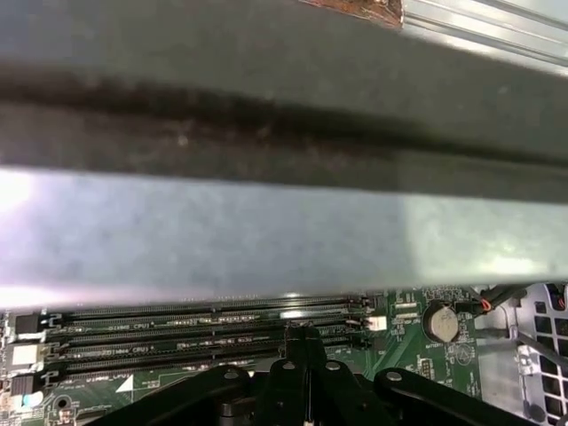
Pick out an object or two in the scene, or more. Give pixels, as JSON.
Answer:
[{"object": "grey case wall", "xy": [266, 230]}]

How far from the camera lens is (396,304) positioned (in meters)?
0.203

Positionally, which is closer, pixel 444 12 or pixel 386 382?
pixel 386 382

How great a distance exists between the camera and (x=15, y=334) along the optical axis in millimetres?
127

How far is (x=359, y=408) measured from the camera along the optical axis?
8.1 cm

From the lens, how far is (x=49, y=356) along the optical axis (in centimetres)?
13.2

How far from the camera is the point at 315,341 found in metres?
0.140

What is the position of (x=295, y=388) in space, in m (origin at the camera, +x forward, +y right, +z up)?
(0.093, 0.003, -0.045)

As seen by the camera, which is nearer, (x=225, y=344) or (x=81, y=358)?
(x=81, y=358)

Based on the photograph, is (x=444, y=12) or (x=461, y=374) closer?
(x=461, y=374)

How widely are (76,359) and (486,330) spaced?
9.88 inches

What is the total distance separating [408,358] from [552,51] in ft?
0.989

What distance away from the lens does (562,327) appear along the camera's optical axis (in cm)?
23.2

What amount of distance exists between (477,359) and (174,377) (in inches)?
7.19

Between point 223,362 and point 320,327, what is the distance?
0.168 feet

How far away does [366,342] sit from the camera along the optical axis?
0.177 meters

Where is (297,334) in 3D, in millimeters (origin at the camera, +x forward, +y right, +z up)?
(151, 7, -49)

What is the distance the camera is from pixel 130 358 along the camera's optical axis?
0.497 feet
